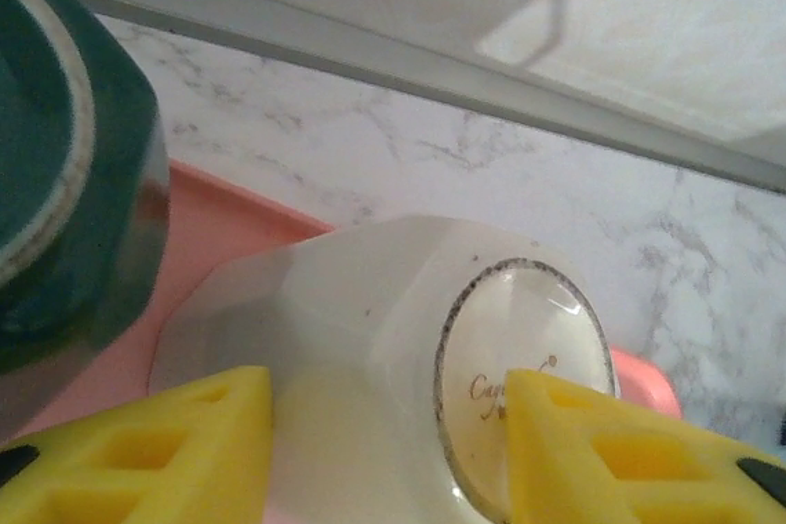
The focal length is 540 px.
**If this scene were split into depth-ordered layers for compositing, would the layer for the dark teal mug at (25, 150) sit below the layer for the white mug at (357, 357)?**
no

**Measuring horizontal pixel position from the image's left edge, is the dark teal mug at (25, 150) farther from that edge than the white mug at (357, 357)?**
no

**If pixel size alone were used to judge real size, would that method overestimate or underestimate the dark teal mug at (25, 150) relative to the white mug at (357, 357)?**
overestimate

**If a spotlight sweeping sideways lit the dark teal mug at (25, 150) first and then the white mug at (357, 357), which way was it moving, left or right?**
right

